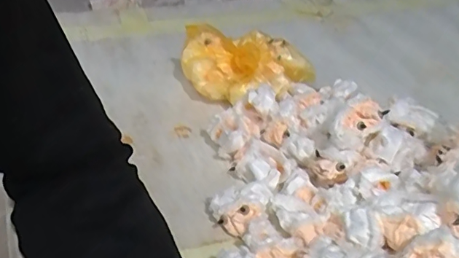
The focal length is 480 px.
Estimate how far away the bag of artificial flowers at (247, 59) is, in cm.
60.1
